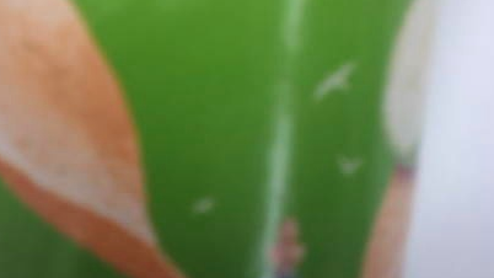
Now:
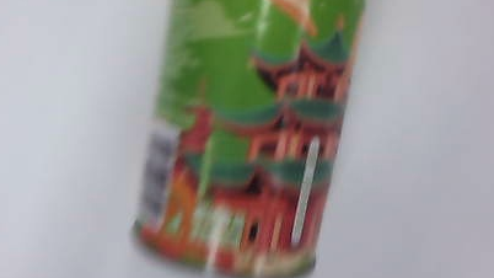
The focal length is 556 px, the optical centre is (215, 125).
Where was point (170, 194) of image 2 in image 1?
out of view
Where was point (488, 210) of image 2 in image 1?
out of view
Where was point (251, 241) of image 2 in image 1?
out of view
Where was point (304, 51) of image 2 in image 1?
moved
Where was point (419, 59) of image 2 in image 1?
out of view
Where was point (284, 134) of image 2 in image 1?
out of view
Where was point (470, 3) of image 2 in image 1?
out of view
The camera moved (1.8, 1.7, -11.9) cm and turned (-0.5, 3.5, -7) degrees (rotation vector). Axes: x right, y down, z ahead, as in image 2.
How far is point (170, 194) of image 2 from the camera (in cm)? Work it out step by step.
Match in image 1: out of view, so can't triangulate
Estimated depth ≈ 16.9 cm
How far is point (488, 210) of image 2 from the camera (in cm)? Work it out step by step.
Match in image 1: out of view, so can't triangulate
Estimated depth ≈ 22.4 cm
